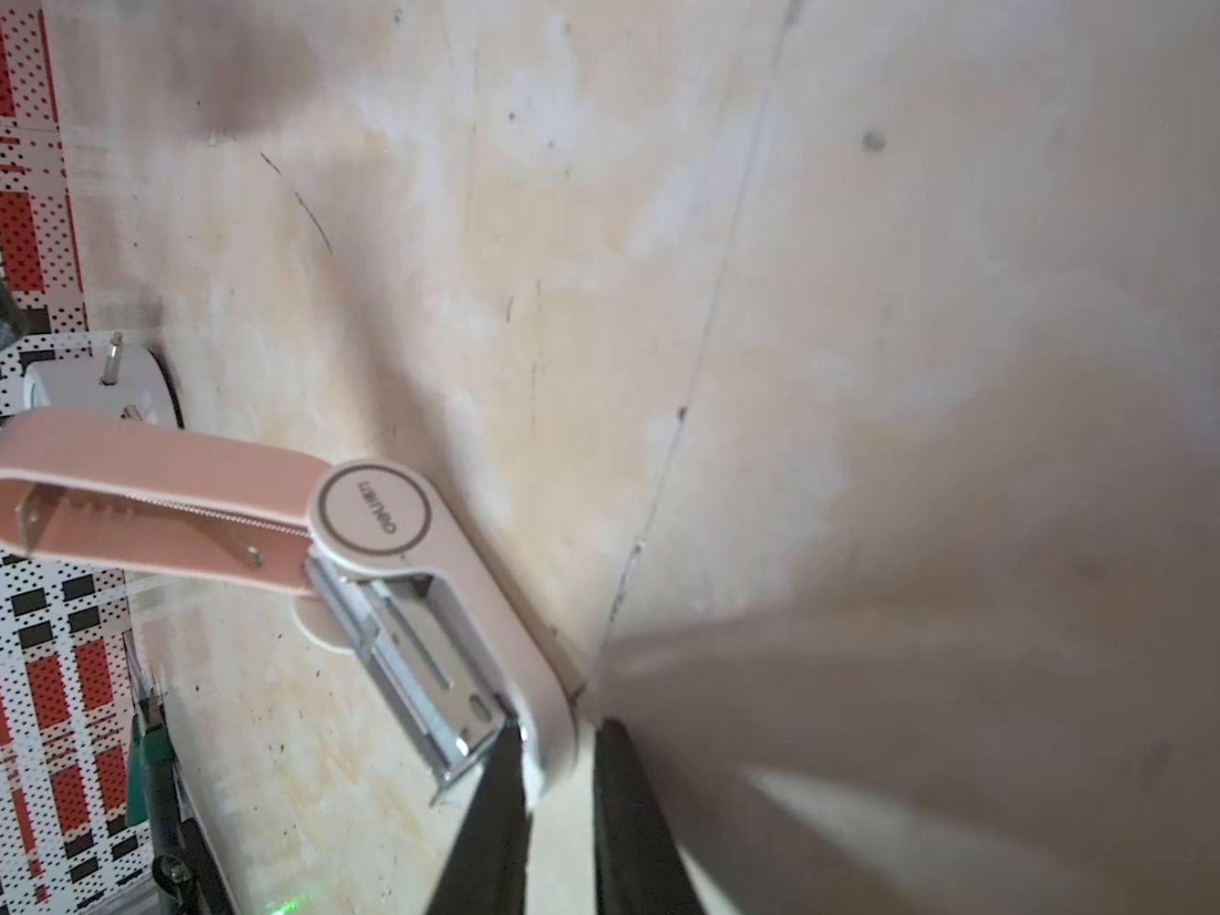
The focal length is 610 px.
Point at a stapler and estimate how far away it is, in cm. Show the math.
Pixel: (87, 487)
Opposite edges: (32, 409), (570, 711)
Apparent size = √((570 − 32)² + (711 − 409)²) = 617 px
Actual size ≈ 10.6 cm
Distance = focal length × actual size ÷ apparent size = 610 × 10.6 ÷ 617 = 10.5 cm
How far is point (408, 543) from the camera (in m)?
0.111
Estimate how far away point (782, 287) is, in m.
0.066
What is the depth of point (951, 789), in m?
0.062
